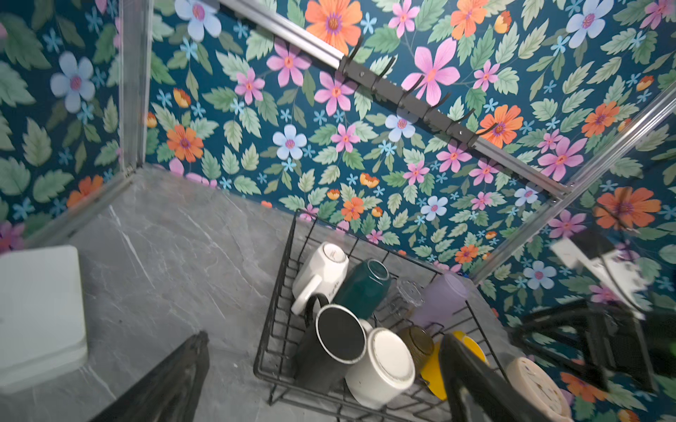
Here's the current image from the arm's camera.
Q: If the black mug at (332, 347) were moved halfway toward the lilac tumbler, would it then be right of the lilac tumbler in the camera's view?
A: no
Q: In a camera frame with z pointing forward, is the z-offset from the black mug at (332, 347) to the lilac tumbler positive or negative?
A: positive
Q: If the column index for the lilac tumbler were accidentally copied from the black mug at (332, 347), would it be too small or too large, with columns numbered left to right?
A: too small
Q: Flicking between left and right images of a stereo camera here, which would appear to jump more: the black mug at (332, 347) or the lilac tumbler?
A: the black mug
